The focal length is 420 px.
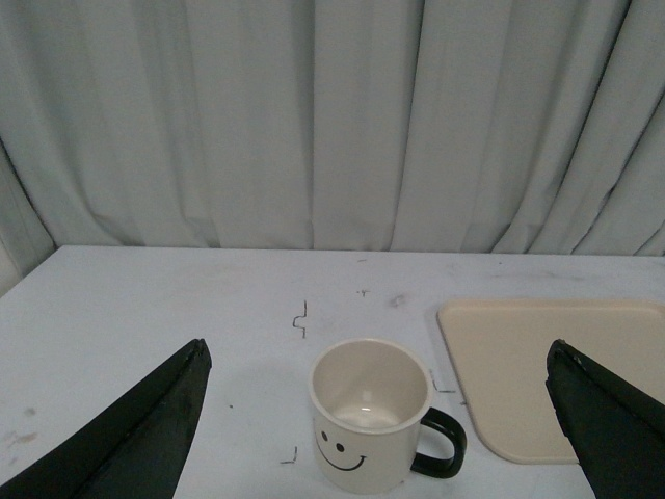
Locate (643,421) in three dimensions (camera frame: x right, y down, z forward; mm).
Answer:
(55, 29, 72)

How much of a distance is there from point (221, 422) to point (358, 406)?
12.9cm

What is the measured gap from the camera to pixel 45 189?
587mm

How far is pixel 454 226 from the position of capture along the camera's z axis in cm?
62.0

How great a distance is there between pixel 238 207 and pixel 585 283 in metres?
0.52

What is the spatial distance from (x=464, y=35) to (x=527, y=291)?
1.123 feet

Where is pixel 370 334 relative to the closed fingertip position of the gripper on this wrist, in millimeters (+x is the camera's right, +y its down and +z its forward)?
(37, 72, 392)

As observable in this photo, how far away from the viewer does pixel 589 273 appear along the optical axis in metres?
0.62

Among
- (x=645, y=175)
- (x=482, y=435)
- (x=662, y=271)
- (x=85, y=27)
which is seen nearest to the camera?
(x=482, y=435)

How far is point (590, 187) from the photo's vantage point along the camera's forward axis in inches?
22.35

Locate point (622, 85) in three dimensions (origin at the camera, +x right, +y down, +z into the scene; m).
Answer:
(0.342, -0.200, 0.483)

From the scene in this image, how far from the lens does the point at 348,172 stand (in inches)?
21.98

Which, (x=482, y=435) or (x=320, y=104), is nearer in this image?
(x=482, y=435)

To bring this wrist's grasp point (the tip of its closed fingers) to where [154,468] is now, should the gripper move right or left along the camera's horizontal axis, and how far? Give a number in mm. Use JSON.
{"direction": "left", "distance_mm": 42}

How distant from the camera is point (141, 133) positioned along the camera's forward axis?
0.52 m

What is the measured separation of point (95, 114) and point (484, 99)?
1.602 feet

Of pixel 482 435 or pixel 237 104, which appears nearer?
pixel 482 435

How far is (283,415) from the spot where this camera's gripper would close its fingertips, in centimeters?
32.1

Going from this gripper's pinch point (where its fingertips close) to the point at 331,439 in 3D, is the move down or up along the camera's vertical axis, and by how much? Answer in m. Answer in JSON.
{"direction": "down", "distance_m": 0.112}

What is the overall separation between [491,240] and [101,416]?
648 millimetres

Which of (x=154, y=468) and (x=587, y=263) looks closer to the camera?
(x=154, y=468)

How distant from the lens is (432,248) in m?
0.65

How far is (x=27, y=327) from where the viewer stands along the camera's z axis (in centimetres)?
49.4

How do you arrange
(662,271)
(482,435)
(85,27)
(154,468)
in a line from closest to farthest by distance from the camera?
(154,468), (482,435), (85,27), (662,271)

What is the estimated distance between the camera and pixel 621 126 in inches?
20.14

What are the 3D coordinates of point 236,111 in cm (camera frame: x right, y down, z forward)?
(-11.8, -17.7, 51.0)

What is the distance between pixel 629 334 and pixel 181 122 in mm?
619
